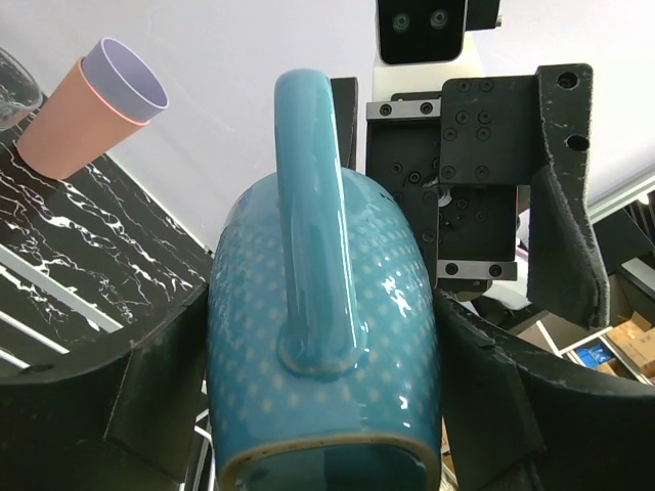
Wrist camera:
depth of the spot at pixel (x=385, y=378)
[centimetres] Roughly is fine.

9

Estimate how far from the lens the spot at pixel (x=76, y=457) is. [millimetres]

61

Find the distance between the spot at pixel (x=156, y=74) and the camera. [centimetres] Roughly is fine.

60

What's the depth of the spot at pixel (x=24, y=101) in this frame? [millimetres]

489

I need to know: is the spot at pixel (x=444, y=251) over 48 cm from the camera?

nope

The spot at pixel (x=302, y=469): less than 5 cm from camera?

nope

